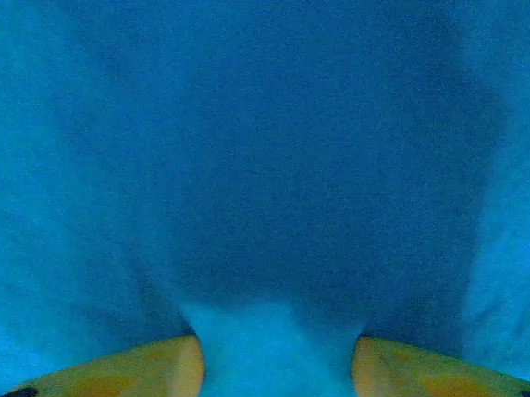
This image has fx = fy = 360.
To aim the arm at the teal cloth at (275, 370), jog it 0.0 cm to the right and 0.2 cm down.
